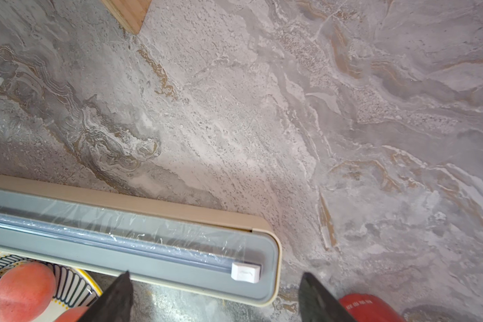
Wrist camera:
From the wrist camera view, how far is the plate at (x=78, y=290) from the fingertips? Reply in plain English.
About 22.0 centimeters from the plate at (x=78, y=290).
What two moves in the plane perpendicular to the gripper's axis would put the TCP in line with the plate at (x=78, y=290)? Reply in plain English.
Move the gripper 14.2 centimeters to the left and 13.9 centimeters down.
